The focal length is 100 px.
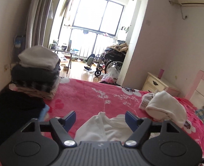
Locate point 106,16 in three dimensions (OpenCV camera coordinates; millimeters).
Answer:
(141, -2194, 2913)

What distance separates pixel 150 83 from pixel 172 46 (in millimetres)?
912

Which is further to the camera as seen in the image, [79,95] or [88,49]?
[88,49]

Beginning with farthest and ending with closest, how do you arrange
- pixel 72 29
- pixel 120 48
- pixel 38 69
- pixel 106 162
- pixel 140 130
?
pixel 72 29
pixel 120 48
pixel 38 69
pixel 140 130
pixel 106 162

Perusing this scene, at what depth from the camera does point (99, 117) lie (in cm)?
48.4

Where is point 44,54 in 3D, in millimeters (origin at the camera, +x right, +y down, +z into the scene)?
(-333, -168, 528)

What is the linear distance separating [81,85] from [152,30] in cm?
165.0

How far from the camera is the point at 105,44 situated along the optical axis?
10.282ft

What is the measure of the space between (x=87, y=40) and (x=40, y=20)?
193.4 centimetres

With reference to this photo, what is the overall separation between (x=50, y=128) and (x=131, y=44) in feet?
6.599

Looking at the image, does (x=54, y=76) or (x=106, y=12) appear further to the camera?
(x=106, y=12)

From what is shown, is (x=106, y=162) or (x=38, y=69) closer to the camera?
(x=106, y=162)

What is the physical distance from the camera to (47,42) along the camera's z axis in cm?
170.9

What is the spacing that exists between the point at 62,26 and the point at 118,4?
2.026m

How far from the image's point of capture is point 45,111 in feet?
1.168

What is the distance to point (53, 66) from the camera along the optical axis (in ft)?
1.684

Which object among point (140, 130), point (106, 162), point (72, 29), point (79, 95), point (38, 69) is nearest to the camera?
point (106, 162)

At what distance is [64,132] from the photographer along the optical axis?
0.229ft

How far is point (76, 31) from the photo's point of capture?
289.3 centimetres

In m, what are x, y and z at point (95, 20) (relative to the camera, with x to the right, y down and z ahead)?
(-0.192, -2.010, 2.915)

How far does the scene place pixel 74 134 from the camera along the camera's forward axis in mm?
355

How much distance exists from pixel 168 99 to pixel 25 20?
2100 mm

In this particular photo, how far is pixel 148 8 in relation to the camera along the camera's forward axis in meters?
1.435
